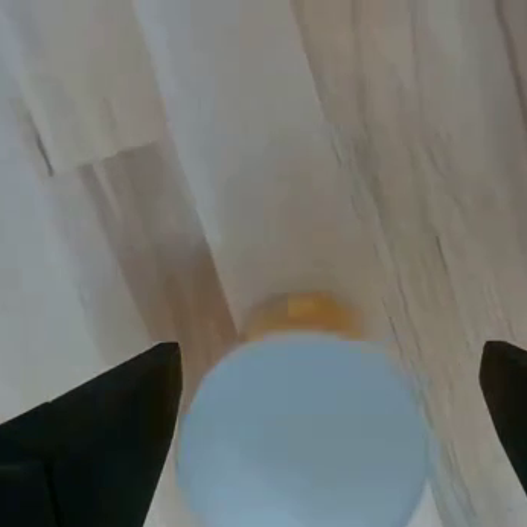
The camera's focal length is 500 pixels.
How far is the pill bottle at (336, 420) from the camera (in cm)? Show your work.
Real span ≈ 4.2 cm
Edge pixels: (182, 420), (425, 420)
Apparent span = 425 − 182 = 243 px
Depth = focal length × real span / apparent span = 500 × 4.2 / 243 = 8.6 cm
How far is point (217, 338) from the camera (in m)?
0.152
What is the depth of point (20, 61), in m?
0.142
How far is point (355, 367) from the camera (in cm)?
8.4
